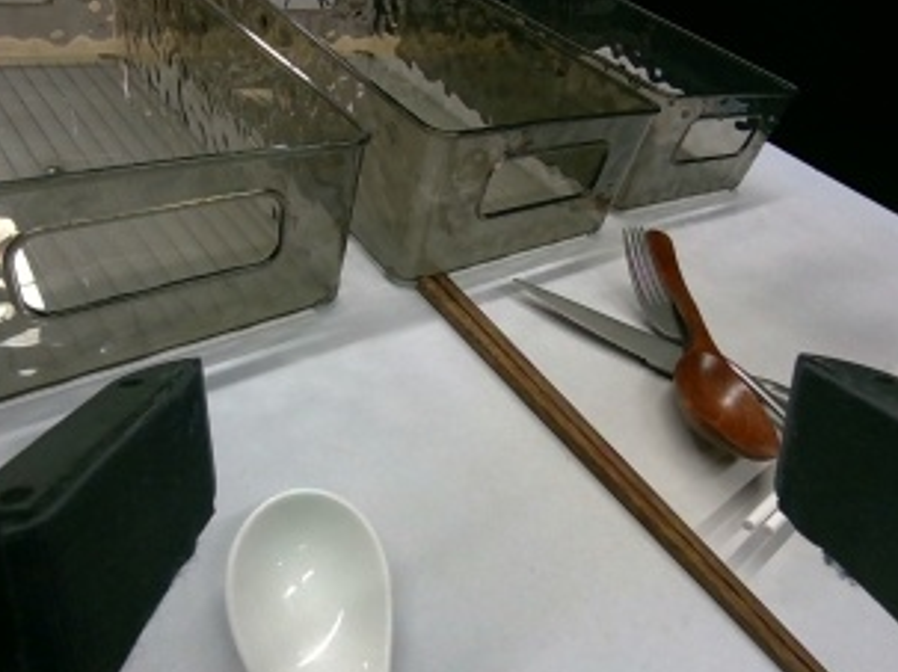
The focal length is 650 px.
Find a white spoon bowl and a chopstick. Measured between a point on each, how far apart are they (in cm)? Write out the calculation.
White spoon bowl: at (306, 566), depth ≈ 17.5 cm
Chopstick: at (451, 300), depth ≈ 28.9 cm
Offset across the image ≈ 8.9 cm
Depth offset = 28.9 - 17.5 = 11.4 cm
Straight-line distance = sqrt(offset across the image^2 + depth offset^2) = sqrt(8.9^2 + 11.4^2) = 14.5 cm
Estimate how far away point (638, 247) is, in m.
0.339
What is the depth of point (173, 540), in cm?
7.6
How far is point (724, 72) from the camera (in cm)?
46.6
